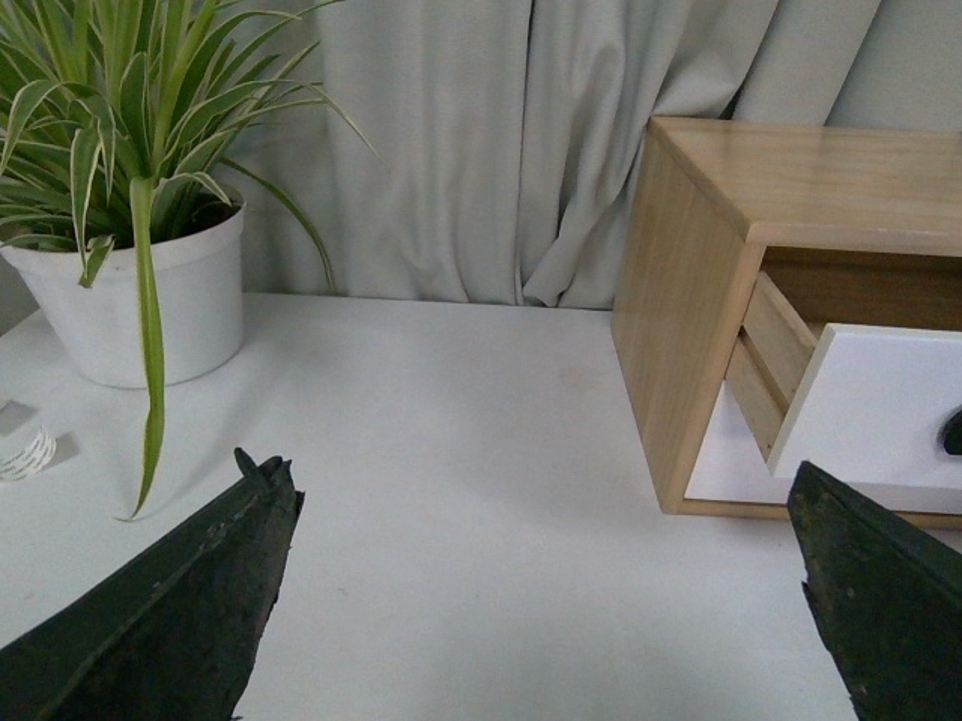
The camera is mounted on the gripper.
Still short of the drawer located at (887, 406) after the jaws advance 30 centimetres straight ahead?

nope

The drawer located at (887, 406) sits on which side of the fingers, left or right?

right

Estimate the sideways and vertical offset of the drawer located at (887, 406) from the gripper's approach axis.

15.9 centimetres right; 7.0 centimetres down

